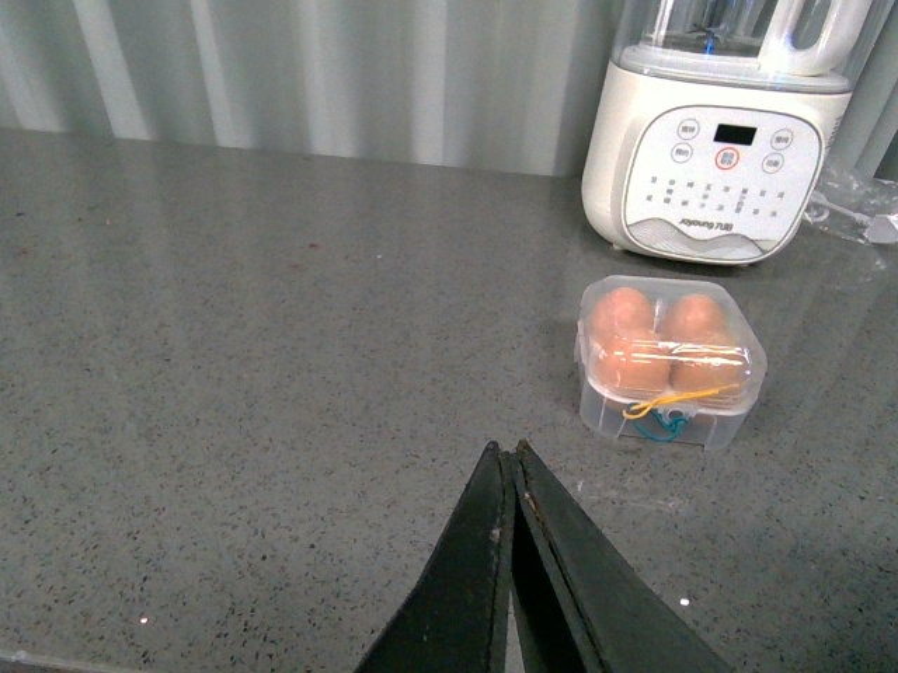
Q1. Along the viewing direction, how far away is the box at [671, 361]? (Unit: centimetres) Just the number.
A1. 31.3

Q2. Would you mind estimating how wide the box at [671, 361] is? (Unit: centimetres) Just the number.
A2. 10.7

